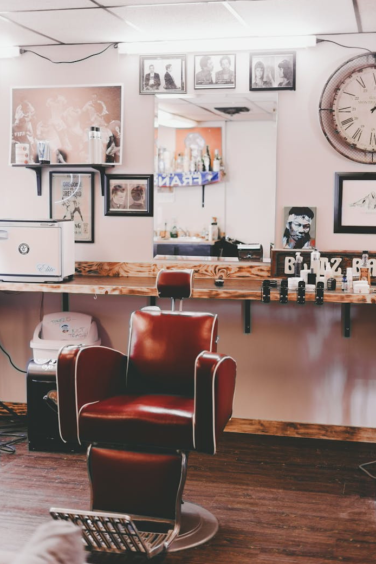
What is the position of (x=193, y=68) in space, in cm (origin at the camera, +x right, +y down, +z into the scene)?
(3, -140, 414)

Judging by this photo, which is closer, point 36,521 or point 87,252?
point 36,521

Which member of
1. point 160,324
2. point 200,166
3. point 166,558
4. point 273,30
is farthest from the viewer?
point 200,166

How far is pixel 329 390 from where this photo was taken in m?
4.14

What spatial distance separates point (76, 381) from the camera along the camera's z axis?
277 cm

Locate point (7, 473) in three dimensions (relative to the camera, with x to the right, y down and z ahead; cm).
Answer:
(-101, 107, 352)

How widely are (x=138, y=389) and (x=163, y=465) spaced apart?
544 mm

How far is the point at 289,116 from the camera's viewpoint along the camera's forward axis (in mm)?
4023

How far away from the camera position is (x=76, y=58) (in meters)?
4.28

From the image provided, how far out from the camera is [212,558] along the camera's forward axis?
268cm

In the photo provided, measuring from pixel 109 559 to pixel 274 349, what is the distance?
1931 mm

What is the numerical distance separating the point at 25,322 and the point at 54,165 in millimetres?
1148

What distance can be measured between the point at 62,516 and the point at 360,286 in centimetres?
202

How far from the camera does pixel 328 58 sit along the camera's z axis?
12.9ft

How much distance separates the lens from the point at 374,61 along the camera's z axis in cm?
386

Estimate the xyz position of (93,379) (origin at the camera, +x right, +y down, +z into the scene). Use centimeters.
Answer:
(-44, 45, 290)

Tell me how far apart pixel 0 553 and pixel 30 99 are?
3814 mm

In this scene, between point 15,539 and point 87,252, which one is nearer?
point 15,539

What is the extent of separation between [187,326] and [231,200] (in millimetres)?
5119

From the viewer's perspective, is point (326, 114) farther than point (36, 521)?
Yes

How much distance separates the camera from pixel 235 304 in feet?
13.9

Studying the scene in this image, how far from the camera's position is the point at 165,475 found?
2.72 m

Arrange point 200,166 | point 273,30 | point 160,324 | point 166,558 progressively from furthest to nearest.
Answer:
point 200,166 → point 273,30 → point 160,324 → point 166,558
